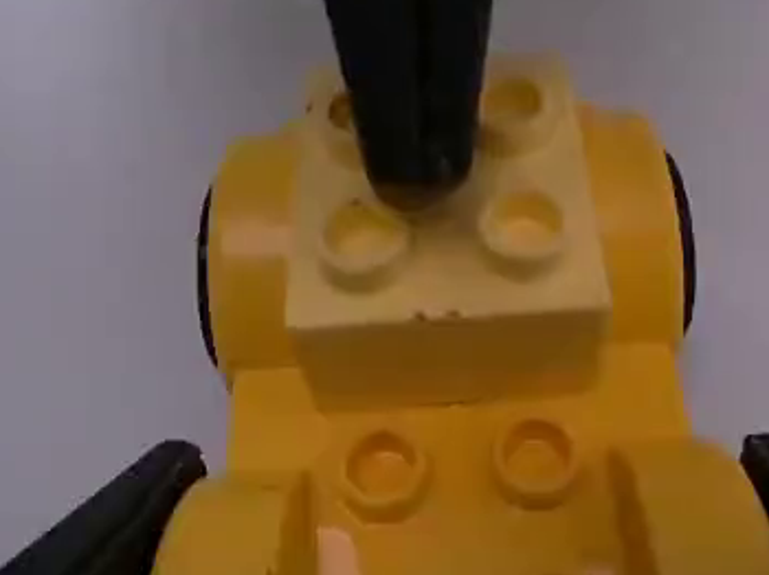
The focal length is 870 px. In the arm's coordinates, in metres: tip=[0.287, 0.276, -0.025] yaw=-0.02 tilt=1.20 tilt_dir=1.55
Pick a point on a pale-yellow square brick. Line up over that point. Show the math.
Pale-yellow square brick: at (447, 299)
Where the gripper would land: (481, 488)
Error right in the image ≈ -0.003 m
Error up in the image ≈ 0.011 m
Image right, in the arm's axes = (cos(yaw), sin(yaw)) = (cos(-0.02), sin(-0.02)) = (1.000, -0.020)
Image up, in the arm's axes = (-sin(yaw), cos(yaw)) = (0.020, 1.000)
Move = error right · image right + error up · image up = -0.003 · (1.000, -0.020) + 0.011 · (0.020, 1.000) = (-0.003, 0.011) m
Target = tip + move = (0.287, 0.276) + (-0.003, 0.011) = (0.284, 0.287) m
Distance to move = √((-0.003)² + 0.011²) = 0.011 m
Lined up before moving (within 0.02 m)? 0.011 < 0.02, so yes
